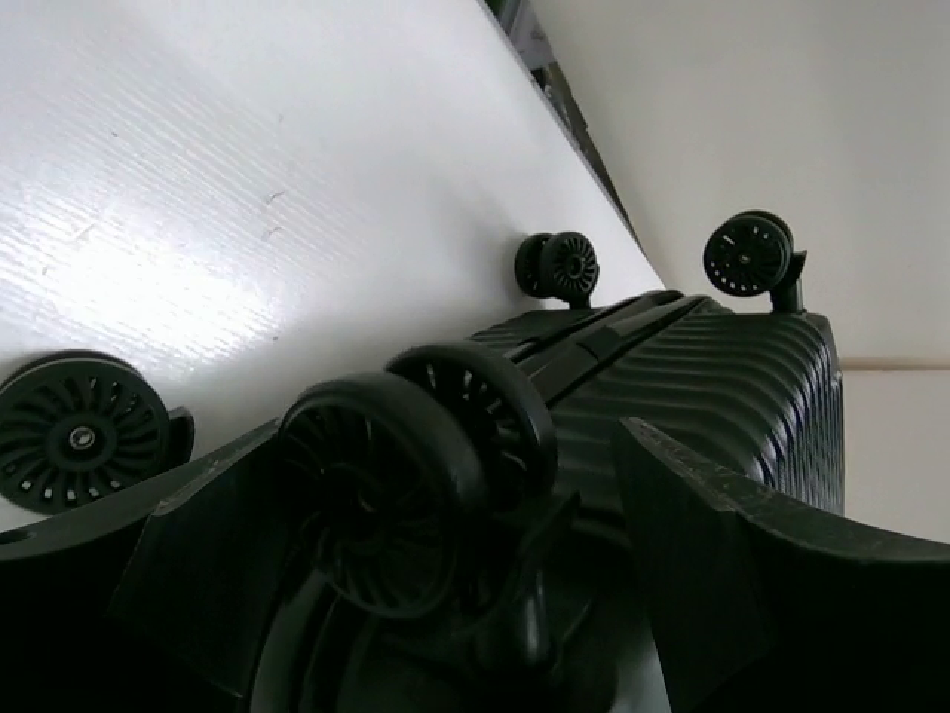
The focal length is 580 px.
Query: In the camera view, which horizontal direction from the gripper is the caster wheel at <380, 467> in?
Result: Left.
Query: Measured from the camera's view, what's the offset of the big spoked wheel at <486, 392> from the caster wheel at <380, 467> in left/right, up/down and forward/back? Roughly is fine.
Result: Right: 20 millimeters, up: 14 millimeters, forward: 9 millimeters.
